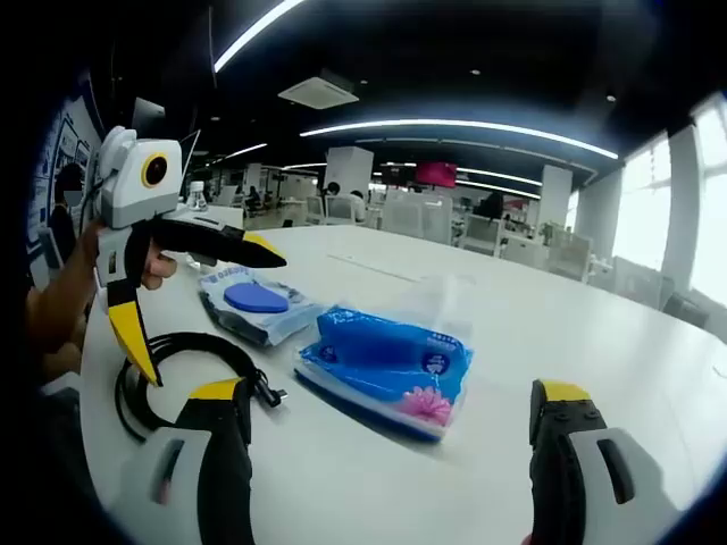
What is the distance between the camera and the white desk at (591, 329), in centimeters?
Its depth is about 35.0 centimeters.
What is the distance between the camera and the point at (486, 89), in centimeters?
Its depth is about 231.4 centimeters.
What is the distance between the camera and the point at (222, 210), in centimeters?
Its depth is about 176.9 centimeters.
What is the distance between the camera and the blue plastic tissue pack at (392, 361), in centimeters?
Its depth is about 17.6 centimeters.
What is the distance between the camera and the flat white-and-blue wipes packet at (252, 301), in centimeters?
Its depth is about 27.1 centimeters.
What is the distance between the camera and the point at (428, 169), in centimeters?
Its depth is about 326.5 centimeters.
